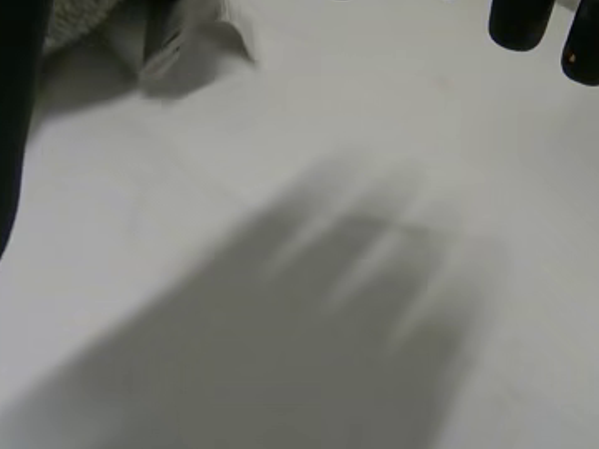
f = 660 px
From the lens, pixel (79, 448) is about 6 inches away.
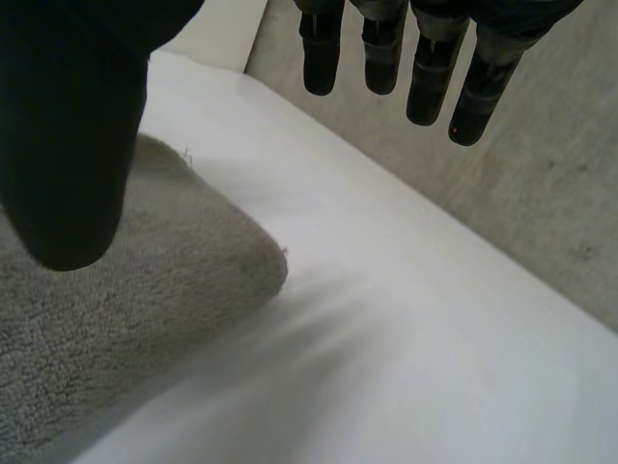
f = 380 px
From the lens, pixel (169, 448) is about 7 inches away.
